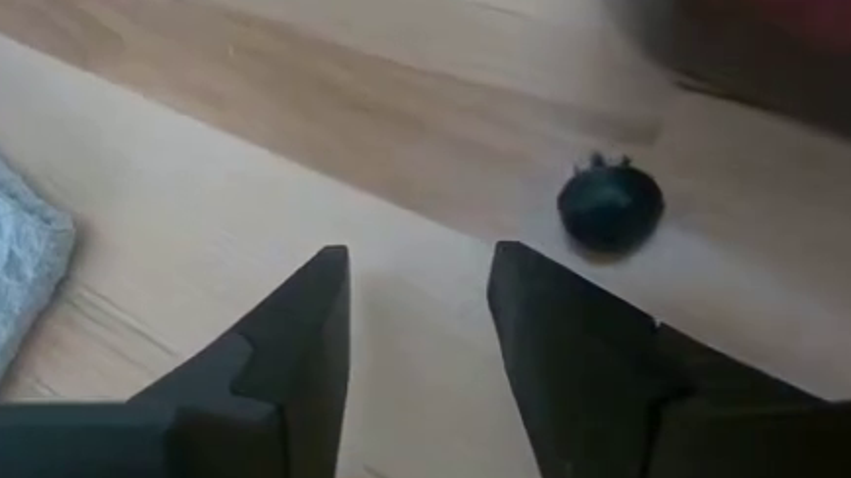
(1) Please state the horizontal and vertical adjustment that aligns the gripper's axis with the dark cherry seen at (608,196).
(1) right by 2.7 cm; up by 1.6 cm
(2) left by 2.7 cm; up by 1.6 cm
Solution: 1
